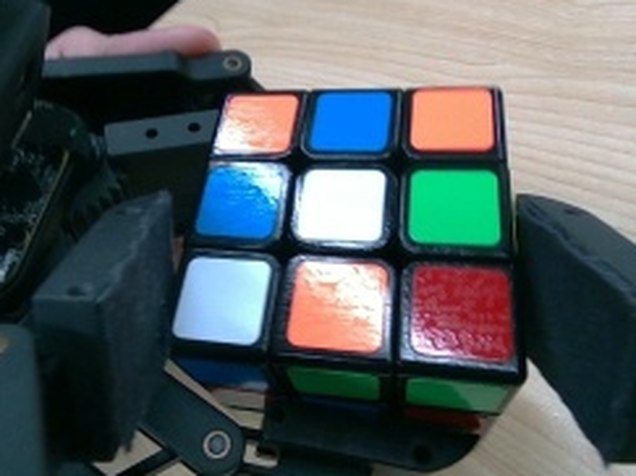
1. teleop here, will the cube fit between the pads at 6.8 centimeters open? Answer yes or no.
yes
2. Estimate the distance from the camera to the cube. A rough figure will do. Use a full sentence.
In camera coordinates, the cube has a depth of 9 centimeters.
